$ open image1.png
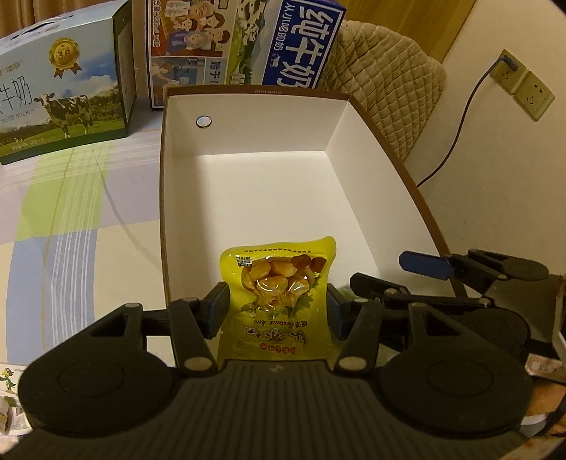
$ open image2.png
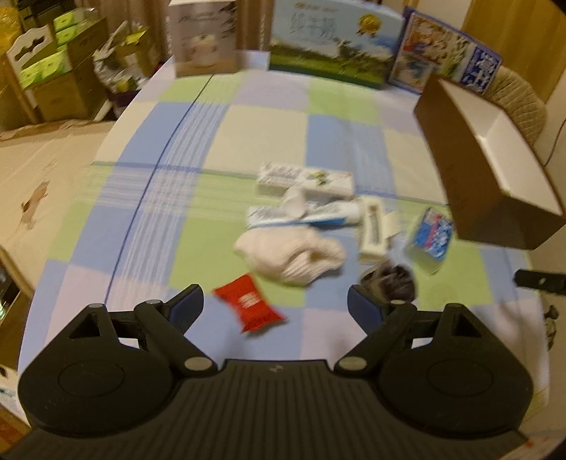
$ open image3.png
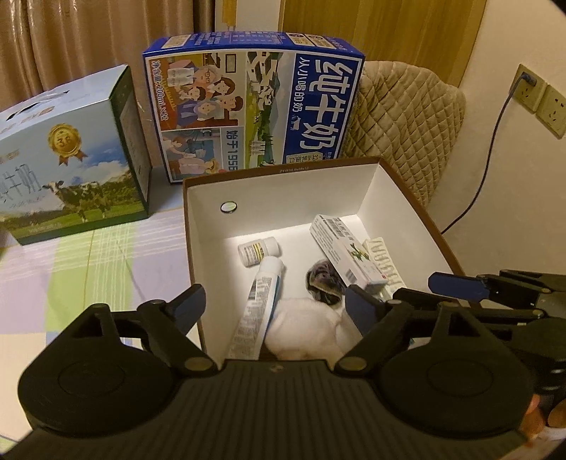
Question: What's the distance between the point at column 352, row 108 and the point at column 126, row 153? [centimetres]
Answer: Around 30.9 centimeters, point to point.

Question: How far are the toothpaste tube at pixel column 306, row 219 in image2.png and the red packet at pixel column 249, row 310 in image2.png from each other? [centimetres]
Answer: 12.3 centimeters or so.

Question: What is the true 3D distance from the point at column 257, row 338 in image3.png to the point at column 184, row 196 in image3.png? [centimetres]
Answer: Roughly 16.1 centimeters in a straight line.

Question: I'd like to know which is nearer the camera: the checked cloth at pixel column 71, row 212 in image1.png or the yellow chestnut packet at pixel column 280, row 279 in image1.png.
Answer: The yellow chestnut packet is closer.

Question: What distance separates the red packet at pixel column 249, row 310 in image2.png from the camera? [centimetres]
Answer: The camera is 23.6 centimeters from the red packet at pixel column 249, row 310 in image2.png.

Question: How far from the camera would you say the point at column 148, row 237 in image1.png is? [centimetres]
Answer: Around 28.2 centimeters.

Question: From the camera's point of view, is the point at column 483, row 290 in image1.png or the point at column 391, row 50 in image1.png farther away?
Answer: That would be the point at column 391, row 50 in image1.png.

